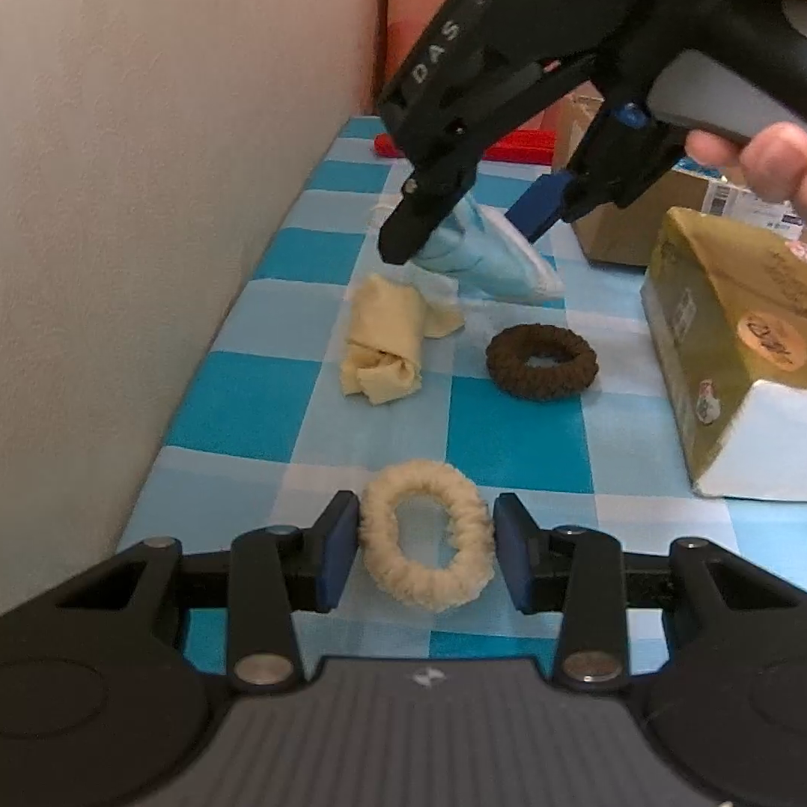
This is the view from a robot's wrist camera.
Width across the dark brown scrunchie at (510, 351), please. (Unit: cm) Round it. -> roughly 5 cm
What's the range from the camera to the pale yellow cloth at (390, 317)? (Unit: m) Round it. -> Its depth is about 0.21 m.
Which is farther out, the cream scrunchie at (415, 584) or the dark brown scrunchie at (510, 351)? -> The dark brown scrunchie is further away.
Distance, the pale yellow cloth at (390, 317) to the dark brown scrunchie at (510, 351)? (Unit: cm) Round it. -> Around 5 cm, point to point.
